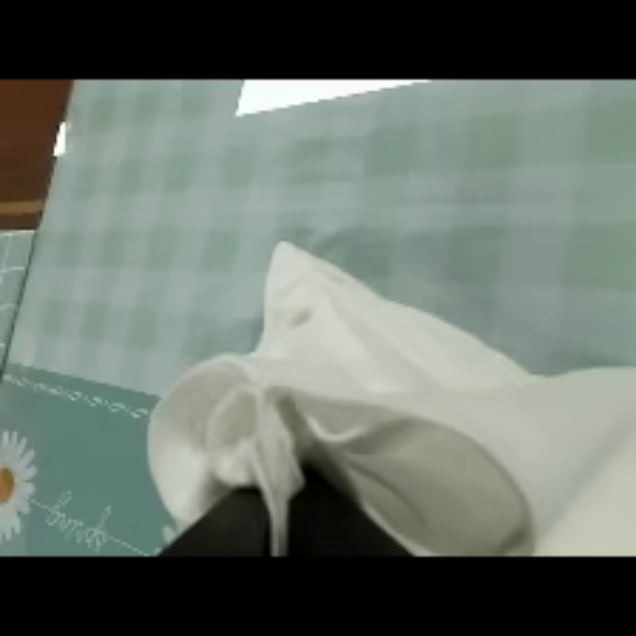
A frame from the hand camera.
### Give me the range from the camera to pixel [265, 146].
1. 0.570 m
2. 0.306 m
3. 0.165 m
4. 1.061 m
1.

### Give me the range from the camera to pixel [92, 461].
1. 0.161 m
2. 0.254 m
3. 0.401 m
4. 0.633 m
4.

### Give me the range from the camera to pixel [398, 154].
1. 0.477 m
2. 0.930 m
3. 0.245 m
1.

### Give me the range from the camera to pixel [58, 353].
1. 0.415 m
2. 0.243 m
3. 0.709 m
3.

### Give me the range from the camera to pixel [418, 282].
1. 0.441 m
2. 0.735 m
1.

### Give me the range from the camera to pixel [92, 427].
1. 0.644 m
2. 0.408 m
1.

